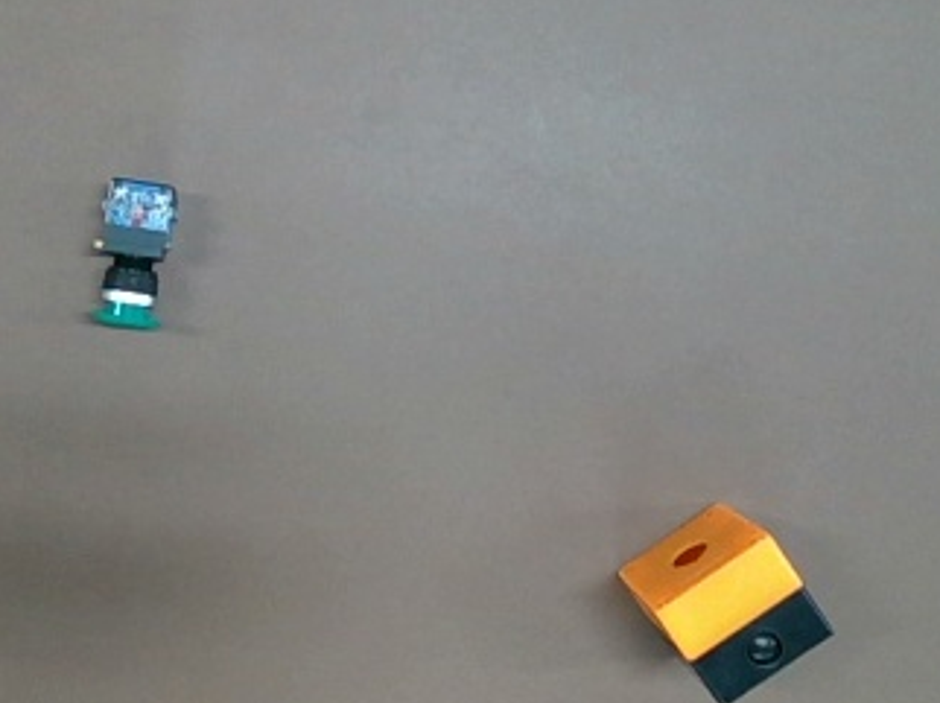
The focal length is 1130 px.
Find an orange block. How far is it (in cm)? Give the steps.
Pixel: (710, 581)
Edge pixels: (652, 619), (770, 538)
Size in pixels = sqrt((770 - 652)^2 + (619 - 538)^2) = 143 px
Actual size: about 7.3 cm
Depth = focal length * actual size / size in pixels = 1130 * 7.3 / 143 = 57.7 cm
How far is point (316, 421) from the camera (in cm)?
64.1
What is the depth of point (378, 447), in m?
0.643
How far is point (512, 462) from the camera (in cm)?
64.6
